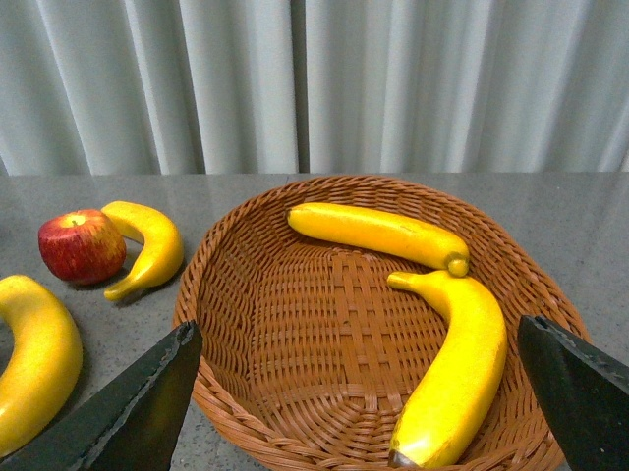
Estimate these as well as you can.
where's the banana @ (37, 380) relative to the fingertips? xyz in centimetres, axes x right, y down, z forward (-17.7, 6.3, 13.6)
